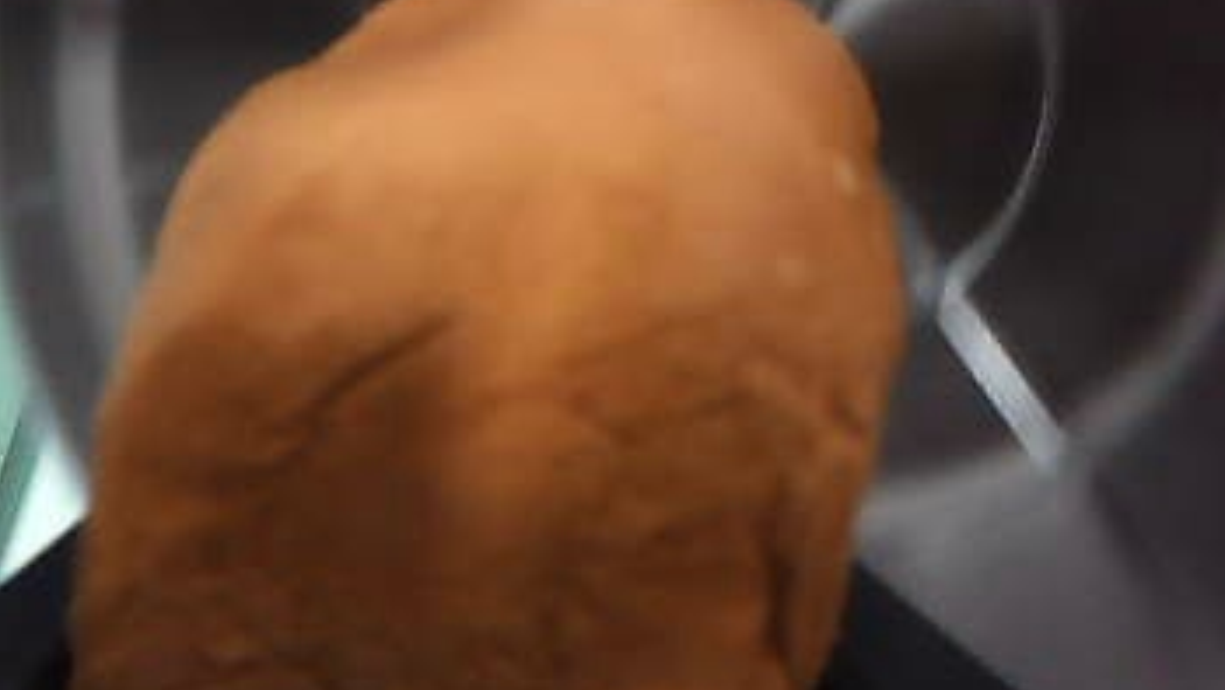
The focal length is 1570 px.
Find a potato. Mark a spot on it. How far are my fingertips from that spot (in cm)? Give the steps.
Where the fingertips would meet: pixel (425, 549), depth ≈ 12.3 cm
Potato: pixel (491, 527), depth ≈ 8.3 cm
Ahead = object depth - fingertip depth = 8.3 - 12.3 = -4.0 cm
Right of the fingertips ≈ 0.3 cm
Down from the fingertips ≈ -1.1 cm
Total distance = √(ahead² + right² + down²) = √((-4.0)² + 0.3² + (-1.1)²) = 4.2 cm
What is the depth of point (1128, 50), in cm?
18.3
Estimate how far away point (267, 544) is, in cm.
8.7
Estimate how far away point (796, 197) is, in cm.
8.9
